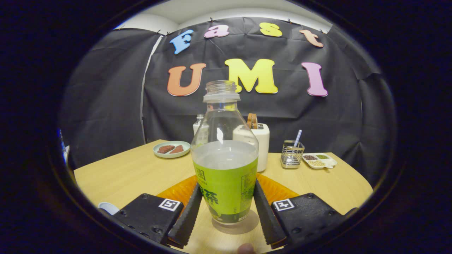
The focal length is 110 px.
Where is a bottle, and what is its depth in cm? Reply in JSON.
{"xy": [225, 153], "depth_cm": 9.4}
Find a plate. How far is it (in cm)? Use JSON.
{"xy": [167, 155], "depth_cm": 44.6}
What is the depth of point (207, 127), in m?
0.105
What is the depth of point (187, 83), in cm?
68.5
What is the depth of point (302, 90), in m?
0.536
